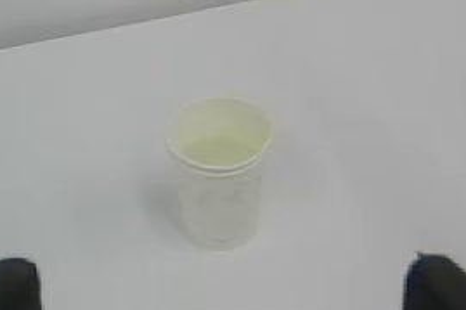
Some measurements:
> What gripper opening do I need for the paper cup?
Approximately 5.4 cm.
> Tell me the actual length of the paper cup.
Approximately 10.4 cm.
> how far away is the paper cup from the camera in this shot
Approximately 59.6 cm.
